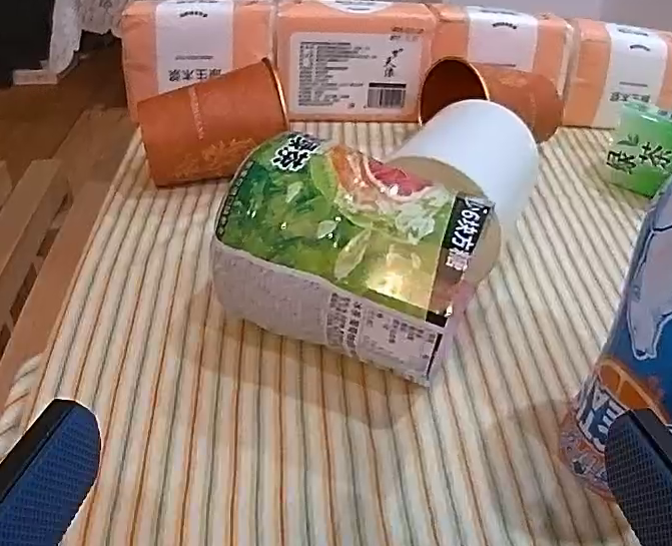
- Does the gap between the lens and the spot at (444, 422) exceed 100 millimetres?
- yes
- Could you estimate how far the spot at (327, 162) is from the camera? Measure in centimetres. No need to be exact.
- about 24 centimetres
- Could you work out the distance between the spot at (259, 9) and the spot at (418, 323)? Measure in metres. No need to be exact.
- about 0.29 metres
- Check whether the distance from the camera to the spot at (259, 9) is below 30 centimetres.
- no
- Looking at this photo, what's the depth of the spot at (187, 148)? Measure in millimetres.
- about 347 millimetres
